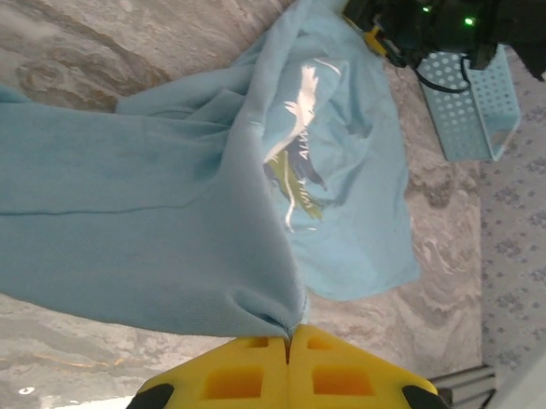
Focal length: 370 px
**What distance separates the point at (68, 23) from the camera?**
28.0 cm

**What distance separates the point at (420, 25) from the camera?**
40.3 cm

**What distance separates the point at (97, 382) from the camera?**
27.0 cm

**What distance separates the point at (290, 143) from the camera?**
41.8 cm

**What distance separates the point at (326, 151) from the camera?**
45.2 cm

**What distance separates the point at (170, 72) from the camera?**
33.1 cm

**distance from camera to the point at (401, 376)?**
6.4 cm

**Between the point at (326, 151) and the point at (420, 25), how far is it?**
17.3 cm

